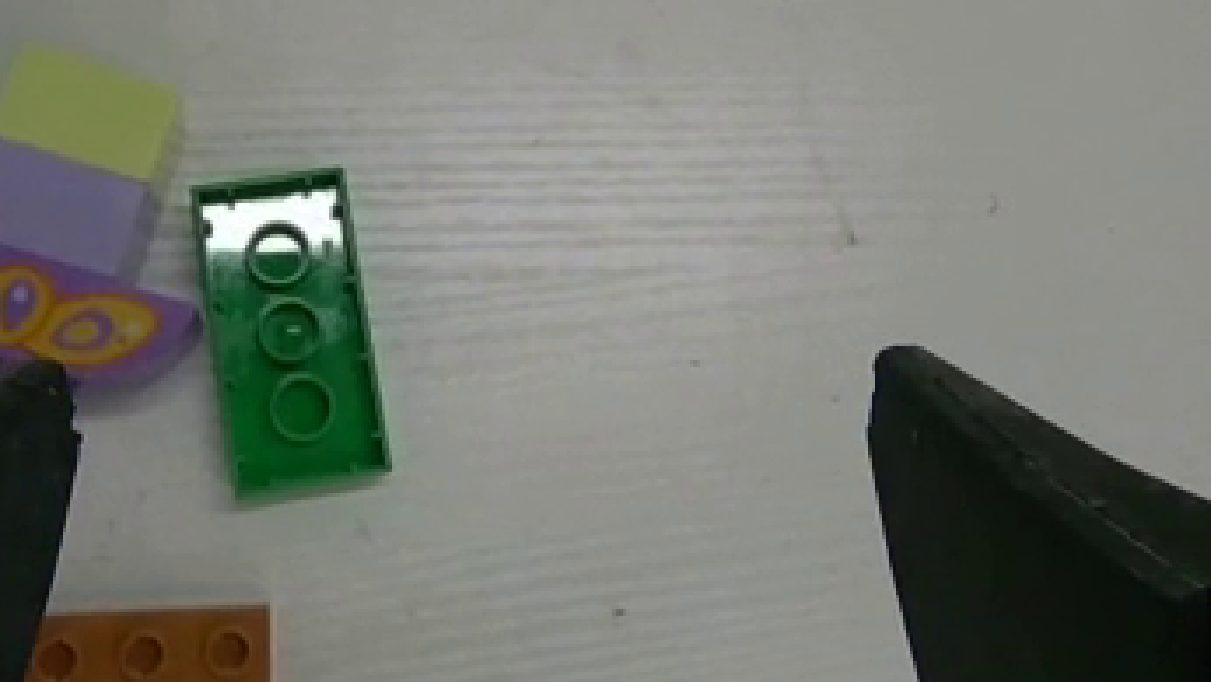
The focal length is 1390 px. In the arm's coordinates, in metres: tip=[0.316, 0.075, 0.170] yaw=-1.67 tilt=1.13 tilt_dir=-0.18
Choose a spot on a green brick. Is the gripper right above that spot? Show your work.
Green brick: pixel (281, 285)
Spot straight below the gripper: (381, 468)
Gap right in the picture ~ -0.022 m
Gap up in the picture ~ 0.037 m
Picture right, in the arm's axes = (cos(yaw), sin(yaw)) = (cos(-1.67), sin(-1.67)) = (-0.099, -0.995)
Picture up, in the arm's axes = (-sin(yaw), cos(yaw)) = (0.995, -0.099)
Move = gap right * picture right + gap up * picture up = -0.022 * (-0.099, -0.995) + 0.037 * (0.995, -0.099) = (0.039, 0.018) m
Target = tip + move = (0.316, 0.075) + (0.039, 0.018) = (0.355, 0.093) m
Length of the move = sqrt(0.039**2 + 0.018**2) = 0.043 m
Lined up (within 0.02 m)? 0.043 >= 0.02, so no
